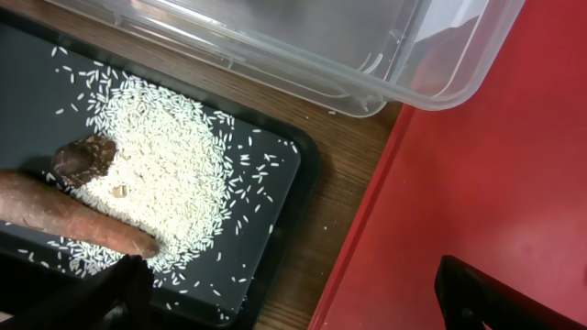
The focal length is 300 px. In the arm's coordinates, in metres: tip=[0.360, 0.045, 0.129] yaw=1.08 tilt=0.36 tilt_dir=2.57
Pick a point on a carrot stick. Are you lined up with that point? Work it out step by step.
Carrot stick: at (64, 215)
Where the gripper would land: (287, 192)
Offset right in the image ≈ -0.156 m
Offset up in the image ≈ -0.014 m
Image right, in the arm's axes = (cos(yaw), sin(yaw)) = (cos(1.08), sin(1.08)) = (0.471, 0.882)
Image up, in the arm's axes = (-sin(yaw), cos(yaw)) = (-0.882, 0.471)
Move = offset right × image right + offset up × image up = -0.156 × (0.471, 0.882) + (-0.014) × (-0.882, 0.471) = (-0.061, -0.144) m
Goal = tip + move = (0.360, 0.045) + (-0.061, -0.144) = (0.299, -0.099) m
Length of the move = √((-0.061)² + (-0.144)²) = 0.156 m
Lined up (within 0.02 m)? 0.156 ≥ 0.02, so no
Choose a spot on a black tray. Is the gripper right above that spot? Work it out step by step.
Black tray: at (27, 119)
Where the gripper would land: (287, 192)
Offset right in the image ≈ -0.188 m
Offset up in the image ≈ 0.053 m
Image right, in the arm's axes = (cos(yaw), sin(yaw)) = (cos(1.08), sin(1.08)) = (0.471, 0.882)
Image up, in the arm's axes = (-sin(yaw), cos(yaw)) = (-0.882, 0.471)
Move = offset right × image right + offset up × image up = -0.188 × (0.471, 0.882) + 0.053 × (-0.882, 0.471) = (-0.135, -0.141) m
Goal = tip + move = (0.360, 0.045) + (-0.135, -0.141) = (0.225, -0.096) m
Length of the move = √((-0.135)² + (-0.141)²) = 0.195 m
Lined up (within 0.02 m)? 0.195 ≥ 0.02, so no
